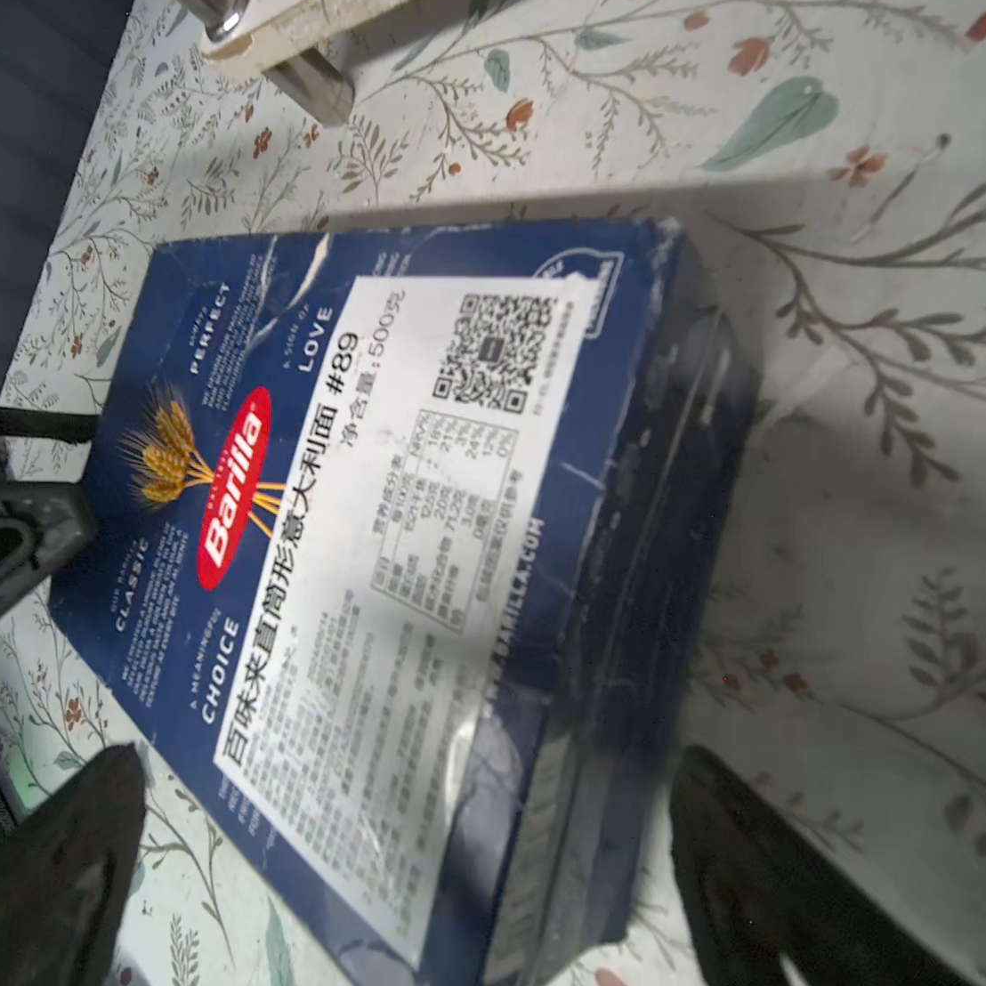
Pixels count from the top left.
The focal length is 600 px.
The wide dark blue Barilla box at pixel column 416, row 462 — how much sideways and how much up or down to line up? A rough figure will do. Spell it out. zero centimetres right; three centimetres up
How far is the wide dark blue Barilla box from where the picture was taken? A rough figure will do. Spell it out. twelve centimetres
